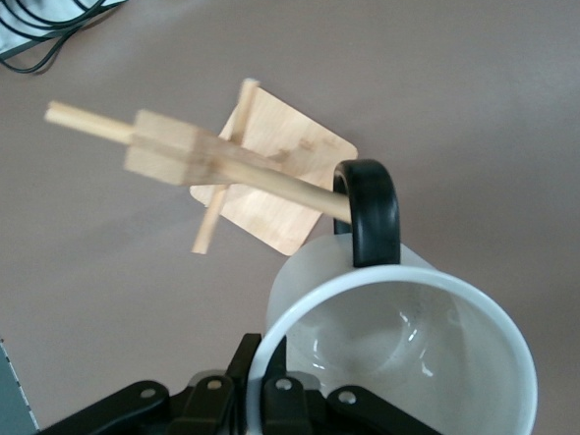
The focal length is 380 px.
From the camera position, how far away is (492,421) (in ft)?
0.481

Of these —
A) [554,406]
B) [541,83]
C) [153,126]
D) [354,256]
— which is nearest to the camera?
[354,256]

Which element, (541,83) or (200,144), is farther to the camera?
(541,83)

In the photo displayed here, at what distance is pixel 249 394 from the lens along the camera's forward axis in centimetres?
12.7

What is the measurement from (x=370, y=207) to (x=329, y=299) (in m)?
0.092

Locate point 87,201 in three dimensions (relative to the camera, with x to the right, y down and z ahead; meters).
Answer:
(-0.276, -0.021, 0.515)

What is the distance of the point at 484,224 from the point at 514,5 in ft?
0.845

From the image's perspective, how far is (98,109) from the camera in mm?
503

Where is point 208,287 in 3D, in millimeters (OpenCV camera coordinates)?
(-109, 94, 510)

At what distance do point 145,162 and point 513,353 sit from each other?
0.515 ft

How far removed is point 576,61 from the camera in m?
0.447

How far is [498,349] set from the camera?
0.471 feet

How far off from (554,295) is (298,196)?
459 mm

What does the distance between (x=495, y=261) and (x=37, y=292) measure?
2.043 ft

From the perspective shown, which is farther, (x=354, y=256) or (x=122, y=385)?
(x=122, y=385)

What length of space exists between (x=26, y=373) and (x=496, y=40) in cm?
77.6

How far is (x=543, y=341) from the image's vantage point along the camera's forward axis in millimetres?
478

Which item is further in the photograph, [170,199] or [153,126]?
[170,199]

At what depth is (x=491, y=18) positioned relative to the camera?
451 mm

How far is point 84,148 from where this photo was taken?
51.0cm

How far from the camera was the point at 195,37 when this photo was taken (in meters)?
0.484

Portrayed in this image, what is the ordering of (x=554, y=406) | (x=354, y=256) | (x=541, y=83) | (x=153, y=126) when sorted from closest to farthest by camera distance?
(x=354, y=256), (x=153, y=126), (x=541, y=83), (x=554, y=406)

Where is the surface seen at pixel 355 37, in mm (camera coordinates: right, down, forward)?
(80, -219, 467)
